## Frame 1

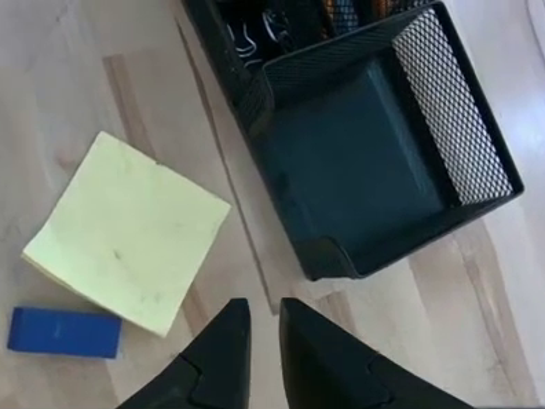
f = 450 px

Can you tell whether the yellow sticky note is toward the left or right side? left
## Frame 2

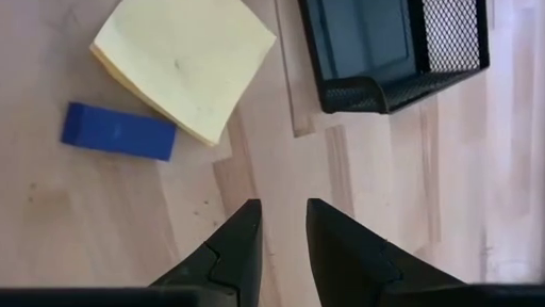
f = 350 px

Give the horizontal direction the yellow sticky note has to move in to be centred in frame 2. right
